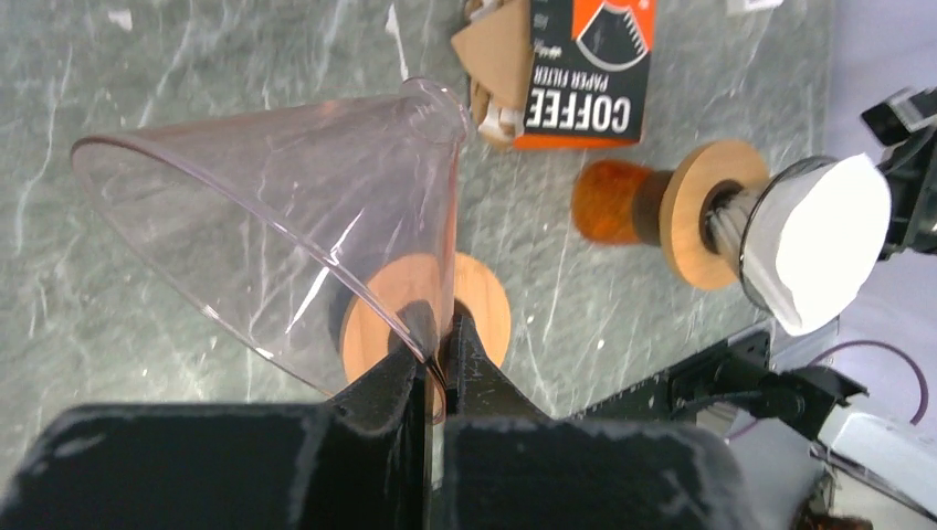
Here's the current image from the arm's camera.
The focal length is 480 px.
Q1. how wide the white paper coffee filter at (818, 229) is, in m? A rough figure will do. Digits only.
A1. 0.10

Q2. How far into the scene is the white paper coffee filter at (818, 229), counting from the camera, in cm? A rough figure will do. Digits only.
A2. 29

